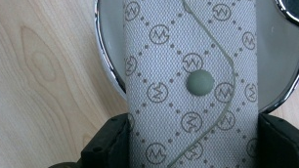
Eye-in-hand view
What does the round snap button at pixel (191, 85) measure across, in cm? 1.0 centimeters
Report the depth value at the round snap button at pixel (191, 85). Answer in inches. 3.1 inches
